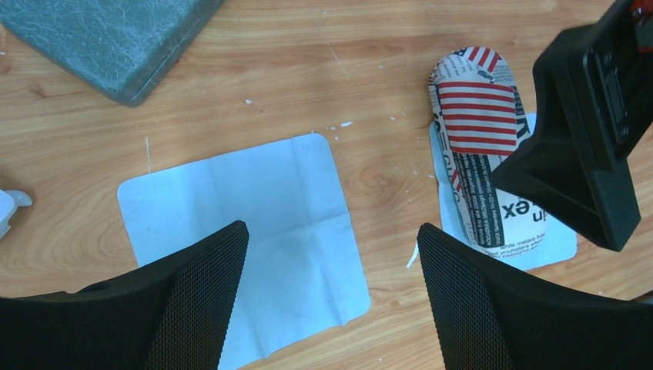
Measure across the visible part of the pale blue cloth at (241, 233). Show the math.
Physical span ≈ 13.3 cm
Endpoints: (218, 155), (276, 350)
Span in the image = √((276 - 218)² + (350 - 155)²) = 203 px
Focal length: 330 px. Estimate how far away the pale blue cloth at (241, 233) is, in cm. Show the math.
Distance from the camera = focal length × physical span / span in the image = 330 × 13.3 / 203 = 21.6 cm
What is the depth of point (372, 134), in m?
0.248
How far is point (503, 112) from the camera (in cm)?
23.7
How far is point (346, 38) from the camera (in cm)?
24.6
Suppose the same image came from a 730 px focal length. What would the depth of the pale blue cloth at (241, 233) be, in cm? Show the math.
Distance from the camera = focal length × physical span / span in the image = 730 × 13.3 / 203 = 47.8 cm
